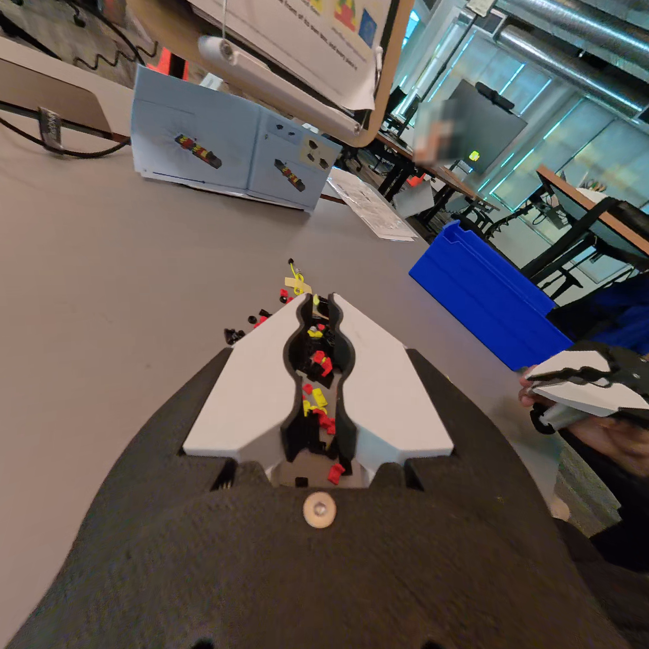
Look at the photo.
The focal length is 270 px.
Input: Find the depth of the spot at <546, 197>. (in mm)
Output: It's about 1645 millimetres away.
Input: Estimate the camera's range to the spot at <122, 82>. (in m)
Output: About 1.955 metres.
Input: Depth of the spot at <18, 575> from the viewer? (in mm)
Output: That's 106 millimetres.
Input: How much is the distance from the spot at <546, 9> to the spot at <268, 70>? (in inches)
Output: That's roughly 242.9 inches.
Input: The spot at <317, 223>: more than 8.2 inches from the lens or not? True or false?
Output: true
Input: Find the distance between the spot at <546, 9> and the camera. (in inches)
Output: Around 146.8 inches.
